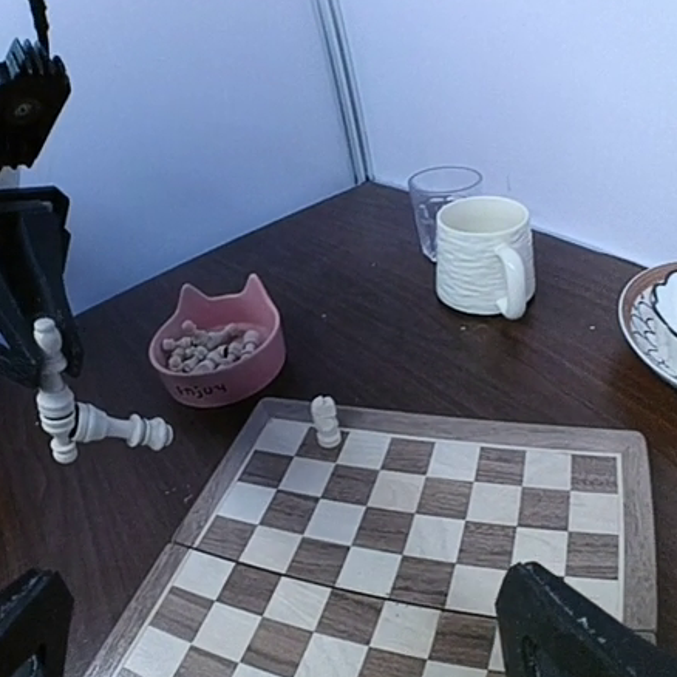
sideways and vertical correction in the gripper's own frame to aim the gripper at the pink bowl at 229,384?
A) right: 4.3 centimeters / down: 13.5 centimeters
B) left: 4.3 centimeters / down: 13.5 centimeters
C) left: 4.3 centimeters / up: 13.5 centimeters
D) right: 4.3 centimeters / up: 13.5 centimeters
B
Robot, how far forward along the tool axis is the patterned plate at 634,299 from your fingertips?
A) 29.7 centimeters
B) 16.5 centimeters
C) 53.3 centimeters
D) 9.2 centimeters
A
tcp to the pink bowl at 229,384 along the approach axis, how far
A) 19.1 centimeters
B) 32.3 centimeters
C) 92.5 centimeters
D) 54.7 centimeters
B
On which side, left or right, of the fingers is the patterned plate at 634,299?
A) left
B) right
B
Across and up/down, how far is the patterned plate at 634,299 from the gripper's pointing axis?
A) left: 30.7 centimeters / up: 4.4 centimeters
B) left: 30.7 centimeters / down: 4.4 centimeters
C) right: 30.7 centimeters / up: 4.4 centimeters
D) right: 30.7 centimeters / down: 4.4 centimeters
D
